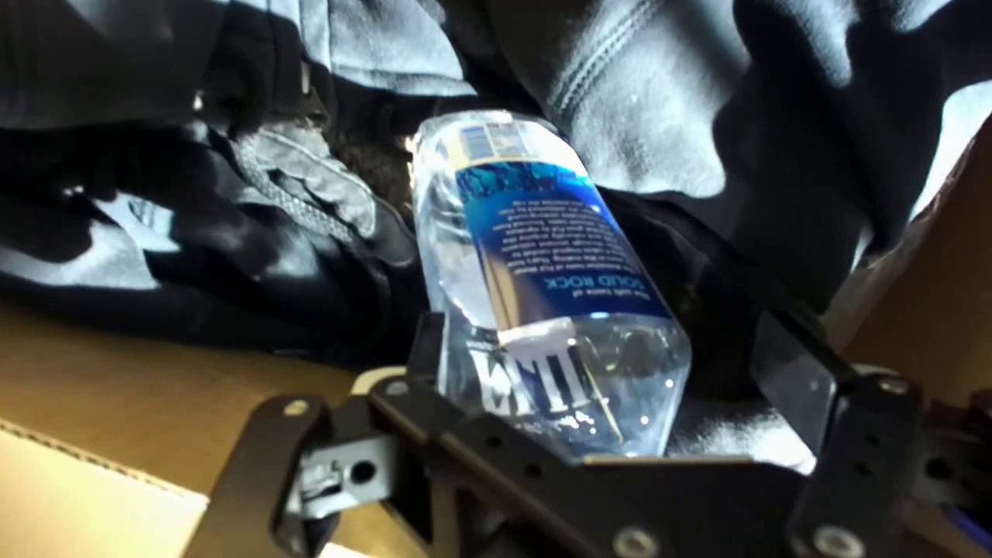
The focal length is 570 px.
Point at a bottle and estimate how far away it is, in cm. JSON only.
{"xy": [566, 359], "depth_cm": 14.0}
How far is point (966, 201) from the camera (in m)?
0.264
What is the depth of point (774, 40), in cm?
19.9
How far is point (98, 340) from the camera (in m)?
0.171
